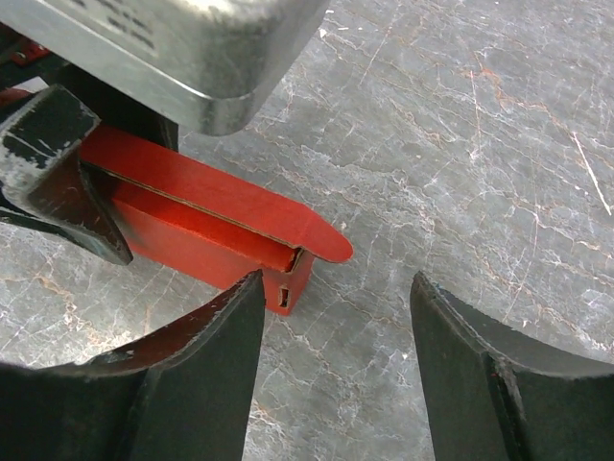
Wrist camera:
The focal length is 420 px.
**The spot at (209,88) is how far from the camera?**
5.4 centimetres.

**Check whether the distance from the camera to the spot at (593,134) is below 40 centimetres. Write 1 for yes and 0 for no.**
1

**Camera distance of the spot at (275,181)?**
25.2 centimetres.

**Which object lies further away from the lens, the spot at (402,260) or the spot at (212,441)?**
The spot at (402,260).

